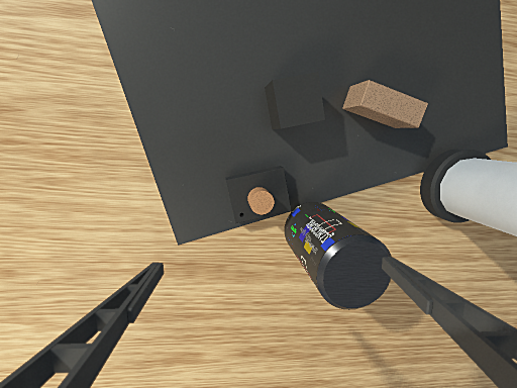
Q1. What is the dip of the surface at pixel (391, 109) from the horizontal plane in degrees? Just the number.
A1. 1

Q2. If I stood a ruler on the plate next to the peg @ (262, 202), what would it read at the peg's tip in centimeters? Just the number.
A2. 2

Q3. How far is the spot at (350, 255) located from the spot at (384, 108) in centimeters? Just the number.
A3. 16

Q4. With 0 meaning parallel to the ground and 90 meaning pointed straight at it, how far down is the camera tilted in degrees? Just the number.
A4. 76

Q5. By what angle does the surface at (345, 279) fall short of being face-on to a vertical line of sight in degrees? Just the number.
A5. 0

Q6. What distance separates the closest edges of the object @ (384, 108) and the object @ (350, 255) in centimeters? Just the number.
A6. 11

